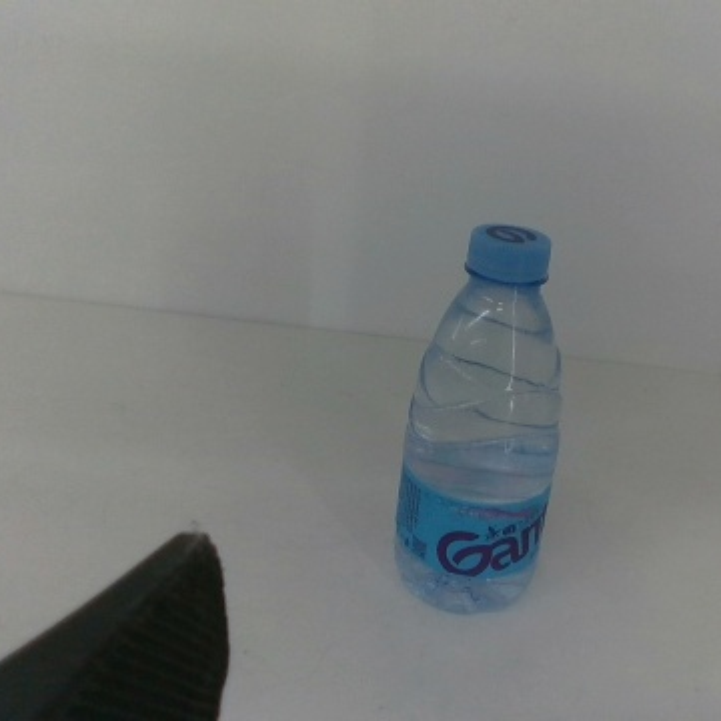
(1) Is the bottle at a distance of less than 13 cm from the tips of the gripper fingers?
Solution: no
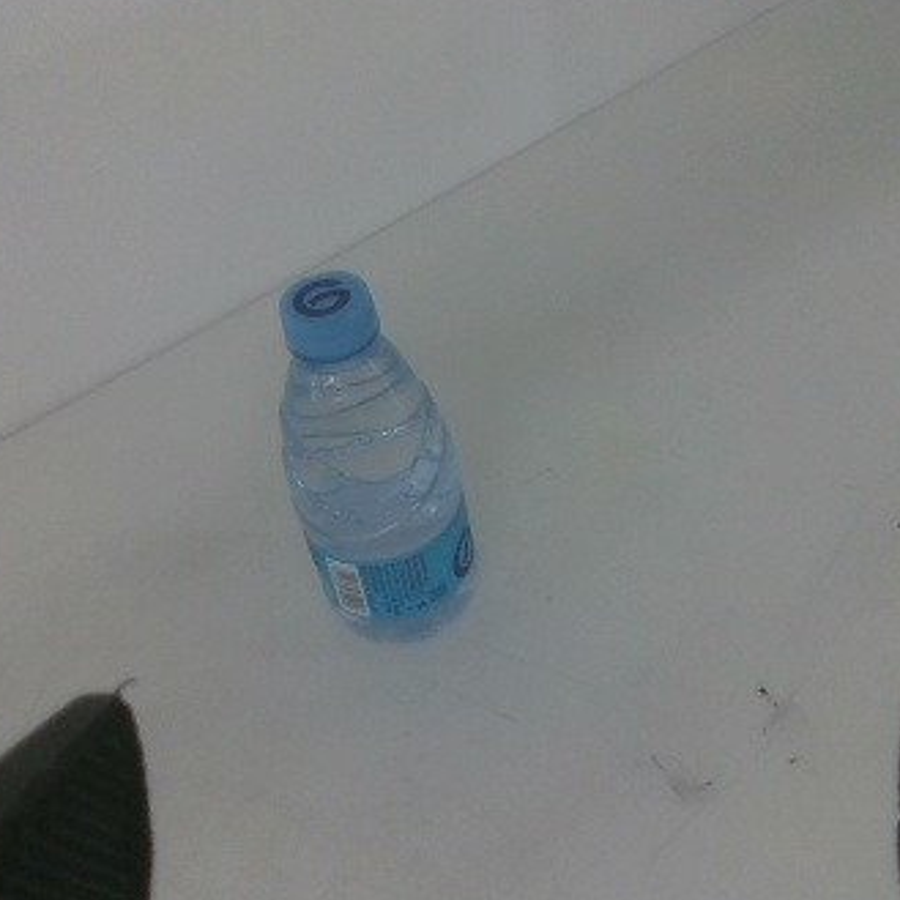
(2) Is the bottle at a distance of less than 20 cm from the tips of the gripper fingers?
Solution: no
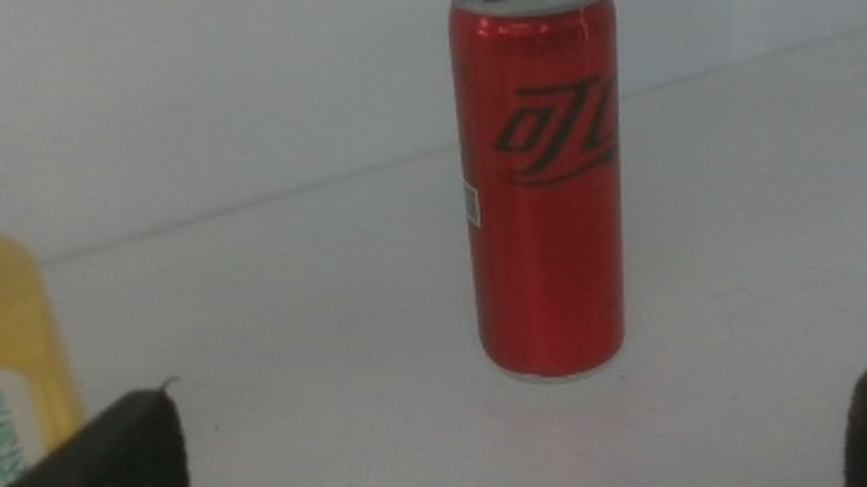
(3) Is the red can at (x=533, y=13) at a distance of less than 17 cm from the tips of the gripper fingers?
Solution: no
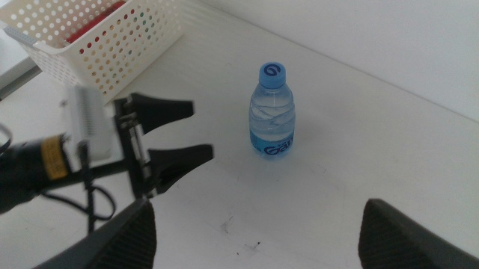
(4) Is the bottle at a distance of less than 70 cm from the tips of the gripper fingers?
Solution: yes
